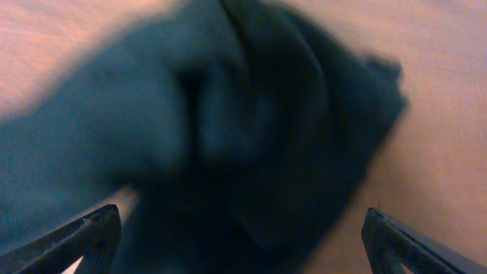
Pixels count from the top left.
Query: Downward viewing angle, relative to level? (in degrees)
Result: 73 deg
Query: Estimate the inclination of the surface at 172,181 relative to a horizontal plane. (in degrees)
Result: 1 deg
